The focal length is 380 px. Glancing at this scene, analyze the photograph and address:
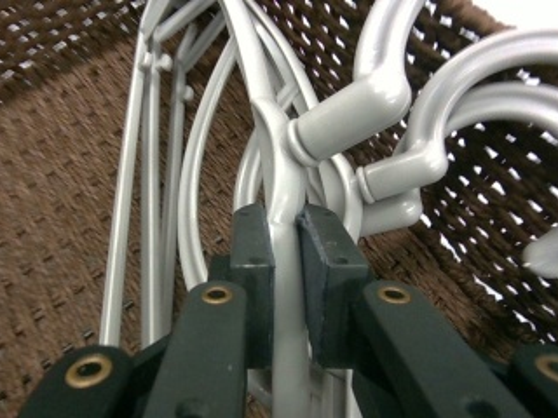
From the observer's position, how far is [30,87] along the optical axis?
24.8 centimetres

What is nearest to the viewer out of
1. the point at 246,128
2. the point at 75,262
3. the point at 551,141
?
the point at 551,141

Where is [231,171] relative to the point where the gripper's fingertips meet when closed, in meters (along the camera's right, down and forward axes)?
(-0.031, -0.030, 0.117)

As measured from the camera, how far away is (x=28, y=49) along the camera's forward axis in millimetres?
241

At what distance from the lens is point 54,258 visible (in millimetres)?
203

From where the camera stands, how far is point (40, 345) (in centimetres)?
18.5

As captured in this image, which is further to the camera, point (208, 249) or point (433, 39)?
point (208, 249)

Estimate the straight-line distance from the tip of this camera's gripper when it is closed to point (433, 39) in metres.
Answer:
0.097

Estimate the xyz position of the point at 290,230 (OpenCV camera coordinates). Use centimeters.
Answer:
(0.3, 0.6, 9.8)

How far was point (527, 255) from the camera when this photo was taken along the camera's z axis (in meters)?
0.127

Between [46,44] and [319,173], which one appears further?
[46,44]

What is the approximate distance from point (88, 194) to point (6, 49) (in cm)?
11.4

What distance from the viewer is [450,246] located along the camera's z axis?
21.3 centimetres

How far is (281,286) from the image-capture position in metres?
0.094

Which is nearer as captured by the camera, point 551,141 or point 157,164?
point 551,141

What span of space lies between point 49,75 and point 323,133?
24.5 cm

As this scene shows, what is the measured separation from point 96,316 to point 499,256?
204mm

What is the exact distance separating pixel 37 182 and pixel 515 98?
9.50 inches

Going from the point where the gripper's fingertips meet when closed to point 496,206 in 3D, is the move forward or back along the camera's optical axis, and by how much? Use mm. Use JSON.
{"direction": "forward", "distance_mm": 57}

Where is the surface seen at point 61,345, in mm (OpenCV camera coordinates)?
(-112, 70, 186)

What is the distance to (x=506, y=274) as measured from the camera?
191 millimetres

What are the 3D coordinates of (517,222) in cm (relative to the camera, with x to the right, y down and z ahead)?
(10.0, 0.6, 16.7)

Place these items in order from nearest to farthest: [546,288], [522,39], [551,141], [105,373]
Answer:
[105,373], [522,39], [551,141], [546,288]

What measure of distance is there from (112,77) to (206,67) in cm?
6.6

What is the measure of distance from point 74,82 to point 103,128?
0.151 ft

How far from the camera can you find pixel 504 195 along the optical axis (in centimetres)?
16.4

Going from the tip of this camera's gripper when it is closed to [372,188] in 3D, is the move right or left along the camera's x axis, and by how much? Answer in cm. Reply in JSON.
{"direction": "right", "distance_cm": 2.4}
